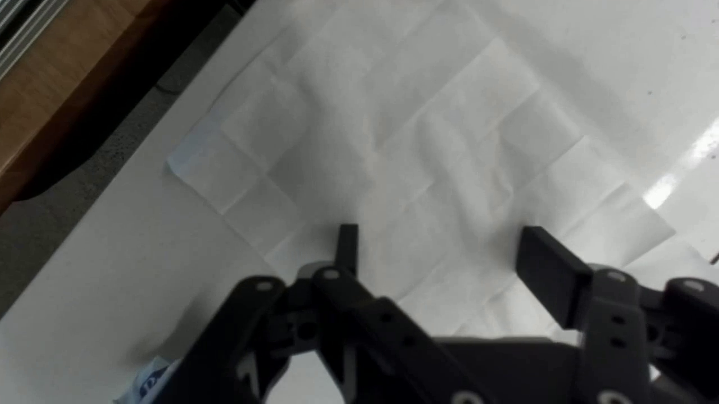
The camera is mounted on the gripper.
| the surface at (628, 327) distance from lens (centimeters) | 9.1 |
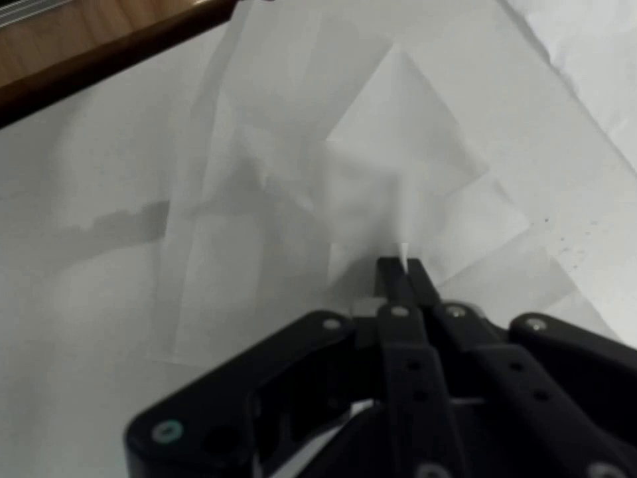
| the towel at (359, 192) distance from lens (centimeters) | 17.1 |
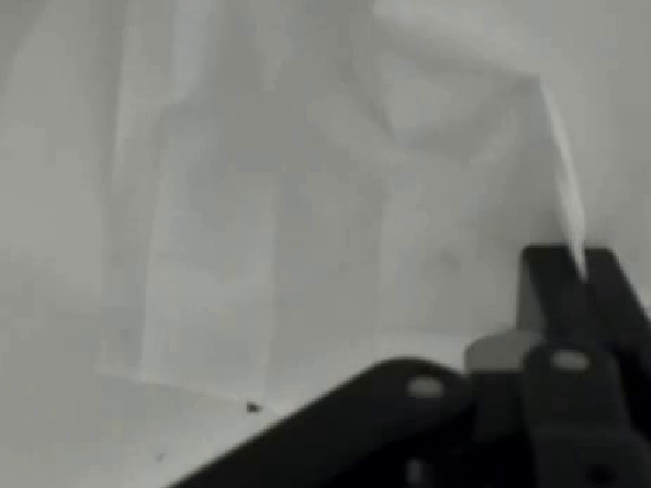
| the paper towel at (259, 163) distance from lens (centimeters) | 18.7 |
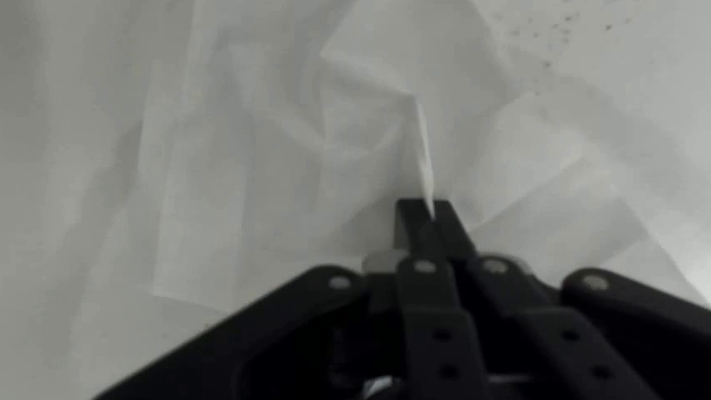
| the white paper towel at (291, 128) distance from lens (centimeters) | 17.8 |
